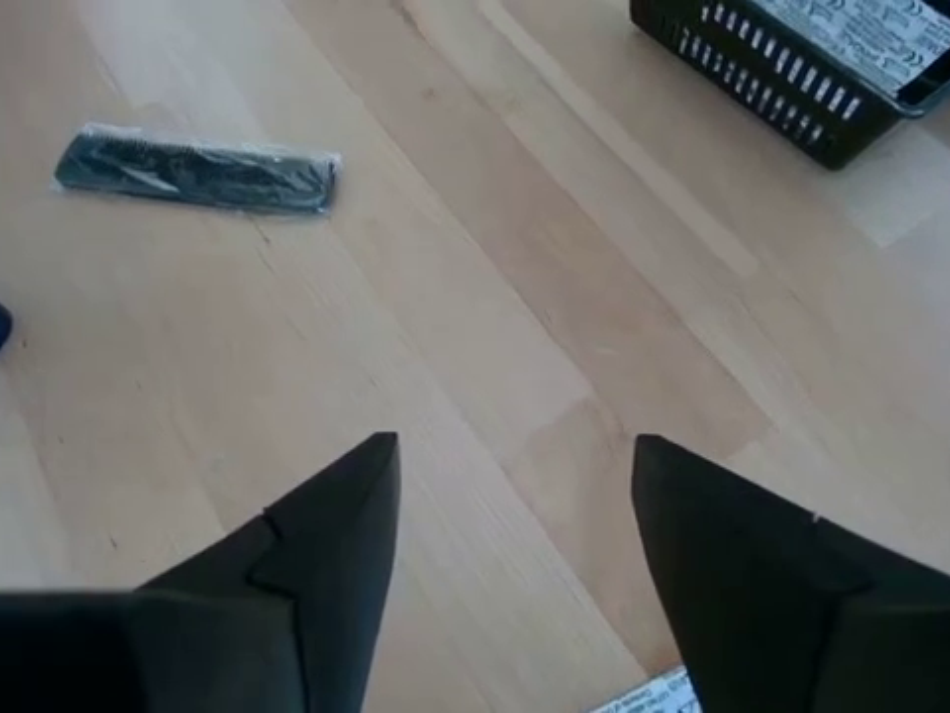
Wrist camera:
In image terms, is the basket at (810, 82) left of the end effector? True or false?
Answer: False
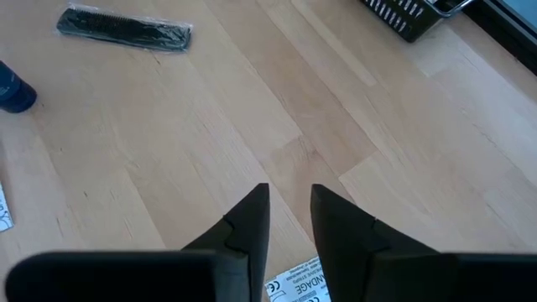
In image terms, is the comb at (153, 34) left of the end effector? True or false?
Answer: True
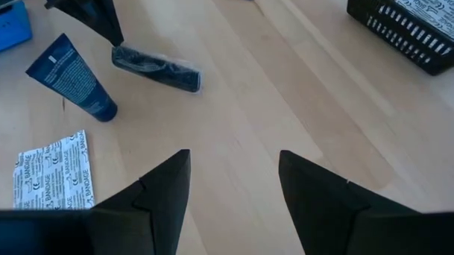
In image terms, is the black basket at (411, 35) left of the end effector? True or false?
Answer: False
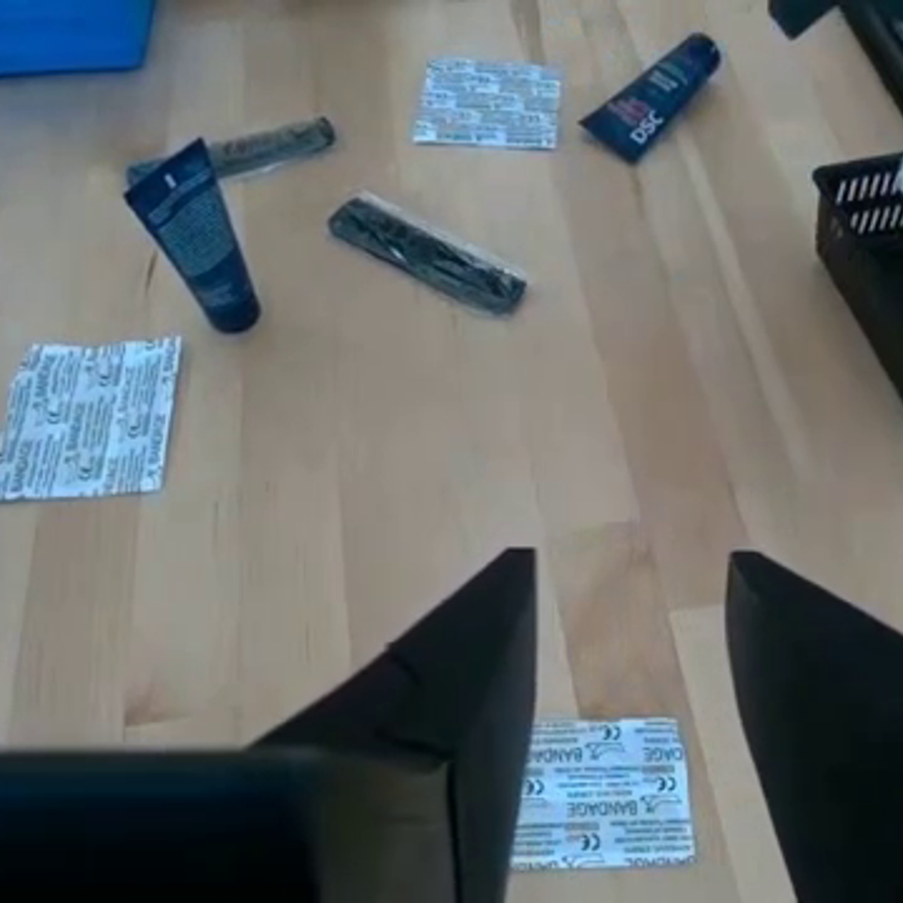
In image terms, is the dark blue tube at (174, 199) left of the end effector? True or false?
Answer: True
